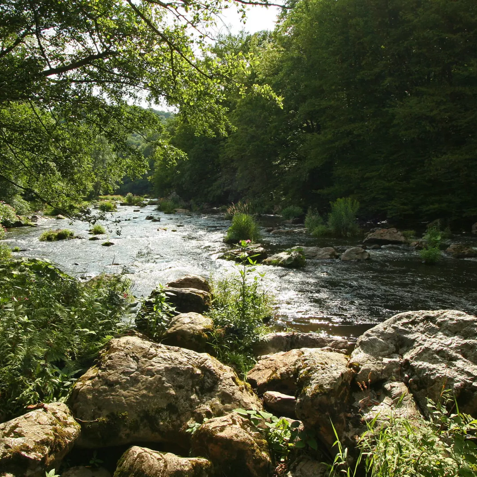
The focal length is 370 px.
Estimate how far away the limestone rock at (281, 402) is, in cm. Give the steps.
Opposite edges: (263, 401), (296, 401)
Physical size ≈ 30.6 cm
Size in the image = 296 − 263 = 33 px
Depth = focal length × physical size / size in the image = 370 × 30.6 / 33 = 343.1 cm
